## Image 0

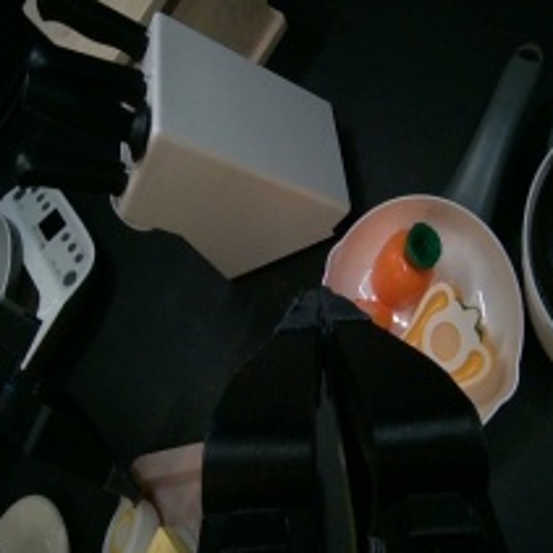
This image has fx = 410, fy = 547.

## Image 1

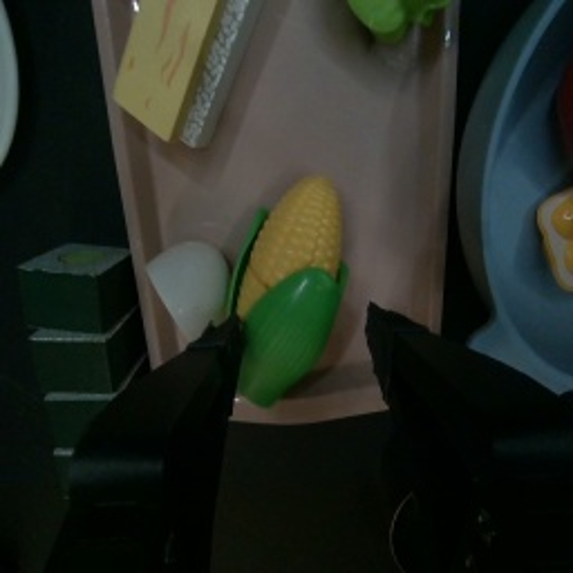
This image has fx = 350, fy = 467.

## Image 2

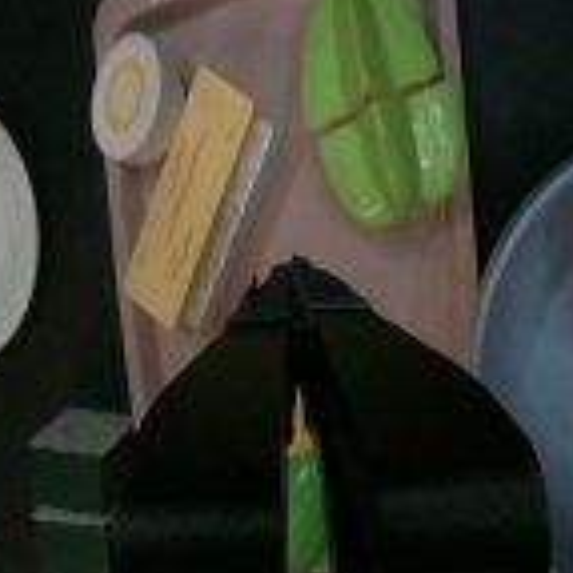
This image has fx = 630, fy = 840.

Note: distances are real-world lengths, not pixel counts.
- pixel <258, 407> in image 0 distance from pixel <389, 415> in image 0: 2.5 cm
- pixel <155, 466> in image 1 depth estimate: 7.1 cm
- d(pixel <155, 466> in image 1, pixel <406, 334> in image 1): 7.8 cm
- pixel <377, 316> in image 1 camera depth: 13.4 cm
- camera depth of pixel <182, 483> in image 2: 7.5 cm
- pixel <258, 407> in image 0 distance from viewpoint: 8.1 cm
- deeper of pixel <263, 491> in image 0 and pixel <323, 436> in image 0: pixel <323, 436> in image 0
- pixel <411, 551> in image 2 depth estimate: 7.4 cm
